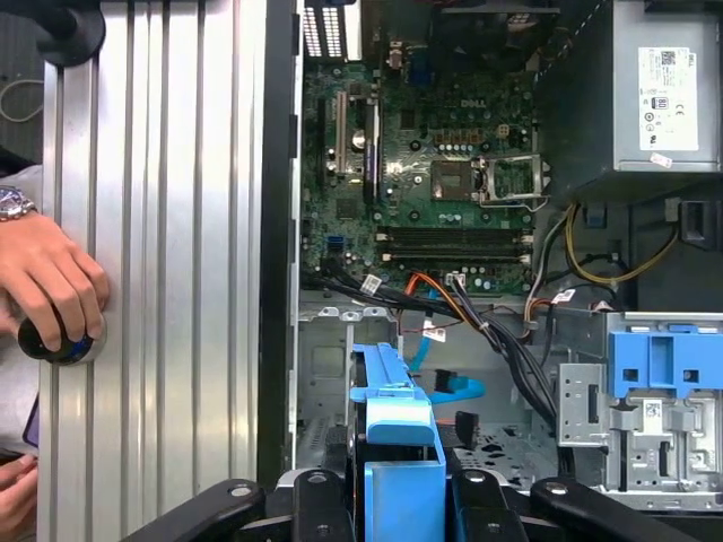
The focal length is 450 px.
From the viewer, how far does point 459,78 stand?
474mm

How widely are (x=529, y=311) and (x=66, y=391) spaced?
50.4cm

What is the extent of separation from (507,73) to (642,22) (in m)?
0.15

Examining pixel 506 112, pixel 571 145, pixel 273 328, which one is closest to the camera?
pixel 273 328

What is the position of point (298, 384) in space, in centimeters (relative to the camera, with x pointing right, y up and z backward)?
(-6.4, -11.6, -48.0)

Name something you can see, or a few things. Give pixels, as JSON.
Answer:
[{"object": "cables", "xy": [497, 340]}]

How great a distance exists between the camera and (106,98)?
0.50 metres

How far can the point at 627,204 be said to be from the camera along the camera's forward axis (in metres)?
0.46

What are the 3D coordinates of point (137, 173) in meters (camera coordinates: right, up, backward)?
(-0.247, 0.115, -0.497)

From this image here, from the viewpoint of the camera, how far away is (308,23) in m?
0.40

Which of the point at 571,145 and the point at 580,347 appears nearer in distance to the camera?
the point at 580,347

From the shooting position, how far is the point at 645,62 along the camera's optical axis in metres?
0.33

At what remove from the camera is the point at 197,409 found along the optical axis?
0.49m

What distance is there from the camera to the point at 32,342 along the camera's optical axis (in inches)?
17.28

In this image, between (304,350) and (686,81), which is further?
(304,350)

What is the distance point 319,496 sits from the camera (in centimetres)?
10.2

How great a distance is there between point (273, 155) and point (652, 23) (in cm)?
29.8

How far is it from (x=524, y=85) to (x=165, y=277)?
441mm
